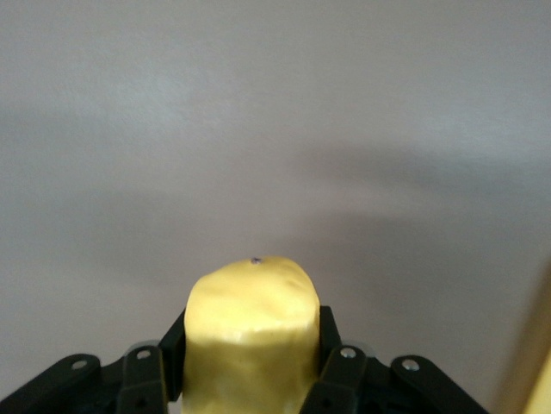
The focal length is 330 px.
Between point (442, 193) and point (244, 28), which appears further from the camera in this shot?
point (442, 193)

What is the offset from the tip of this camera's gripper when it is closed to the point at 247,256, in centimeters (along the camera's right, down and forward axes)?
(-1.9, -1.9, 15.5)

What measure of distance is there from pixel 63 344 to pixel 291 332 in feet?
1.121

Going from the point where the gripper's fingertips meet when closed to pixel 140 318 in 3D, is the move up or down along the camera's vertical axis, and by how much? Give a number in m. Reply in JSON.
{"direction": "down", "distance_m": 0.048}

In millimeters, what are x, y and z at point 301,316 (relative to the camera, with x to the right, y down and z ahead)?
(9, 40, 126)

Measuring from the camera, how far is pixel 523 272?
30.9 centimetres

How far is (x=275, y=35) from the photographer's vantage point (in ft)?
0.906

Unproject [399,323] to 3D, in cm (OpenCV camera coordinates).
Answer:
(12.0, 11.0, 32.7)

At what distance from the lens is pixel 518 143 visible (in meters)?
0.284

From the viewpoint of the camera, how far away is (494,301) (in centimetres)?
31.6

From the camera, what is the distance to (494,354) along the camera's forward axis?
32.9 cm

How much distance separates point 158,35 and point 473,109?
274 millimetres

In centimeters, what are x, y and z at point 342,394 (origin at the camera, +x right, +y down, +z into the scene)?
(1.7, 4.8, 8.7)

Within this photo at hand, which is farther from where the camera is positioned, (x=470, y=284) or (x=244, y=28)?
(x=470, y=284)

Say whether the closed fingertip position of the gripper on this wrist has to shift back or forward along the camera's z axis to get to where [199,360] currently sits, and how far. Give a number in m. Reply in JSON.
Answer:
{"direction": "back", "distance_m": 0.040}

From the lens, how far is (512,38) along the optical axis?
26.7 cm

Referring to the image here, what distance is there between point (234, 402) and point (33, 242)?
1.010ft

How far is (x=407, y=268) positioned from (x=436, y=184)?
8.3 cm

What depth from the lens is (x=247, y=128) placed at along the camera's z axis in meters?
0.293

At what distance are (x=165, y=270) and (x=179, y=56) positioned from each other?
197 mm

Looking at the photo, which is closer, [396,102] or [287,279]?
[287,279]

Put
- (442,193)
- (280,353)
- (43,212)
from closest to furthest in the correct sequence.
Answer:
(280,353) < (442,193) < (43,212)

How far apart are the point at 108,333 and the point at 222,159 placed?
8.67 inches

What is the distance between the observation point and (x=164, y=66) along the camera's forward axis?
285 millimetres

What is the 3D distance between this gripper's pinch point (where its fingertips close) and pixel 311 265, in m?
0.160

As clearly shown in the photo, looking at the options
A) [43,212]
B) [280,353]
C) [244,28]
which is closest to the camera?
[280,353]

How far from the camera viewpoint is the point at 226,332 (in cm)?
12.1
